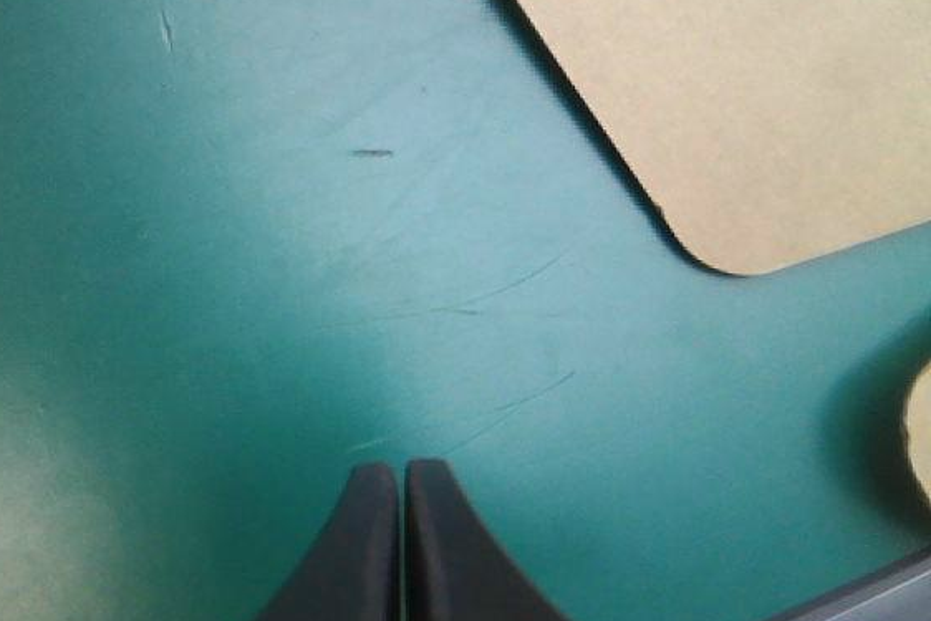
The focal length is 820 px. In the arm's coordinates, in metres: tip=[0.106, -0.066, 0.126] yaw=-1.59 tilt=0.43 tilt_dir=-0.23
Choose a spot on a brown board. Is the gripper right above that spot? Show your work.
Brown board: pixel (756, 81)
Going straight down, the gripper lands at: (376, 467)
Gap right in the picture: about 0.089 m
Gap up in the picture: about 0.085 m
Picture right, in the arm's axes = (cos(yaw), sin(yaw)) = (cos(-1.59), sin(-1.59)) = (-0.019, -1.000)
Picture up, in the arm's axes = (-sin(yaw), cos(yaw)) = (1.000, -0.019)
Move = gap right * picture right + gap up * picture up = 0.089 * (-0.019, -1.000) + 0.085 * (1.000, -0.019) = (0.083, -0.091) m
Goal = tip + move = (0.106, -0.066) + (0.083, -0.091) = (0.189, -0.157) m
Length of the move = sqrt(0.083^2 + (-0.091)^2) = 0.123 m
Lined up (within 0.02 m)? 0.123 >= 0.02, so no
